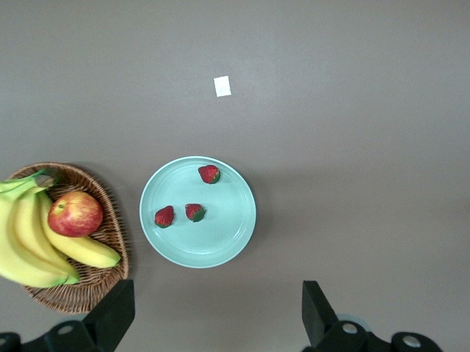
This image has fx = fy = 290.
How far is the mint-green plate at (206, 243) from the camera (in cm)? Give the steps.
Actual size: about 19.9 cm
Opposite edges: (139, 212), (255, 212)
Size in pixels = 255 - 139 = 116 px
Depth = focal length * actual size / size in pixels = 290 * 19.9 / 116 = 49.8 cm
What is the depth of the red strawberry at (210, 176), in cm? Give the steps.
Actual size: about 3.1 cm
Opposite edges: (207, 165), (212, 183)
Size in pixels = sqrt((212 - 207)^2 + (183 - 165)^2) = 19 px
Depth = focal length * actual size / size in pixels = 290 * 3.1 / 19 = 47.3 cm
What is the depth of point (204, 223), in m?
0.51
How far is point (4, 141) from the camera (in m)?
0.49
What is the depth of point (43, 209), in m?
0.46
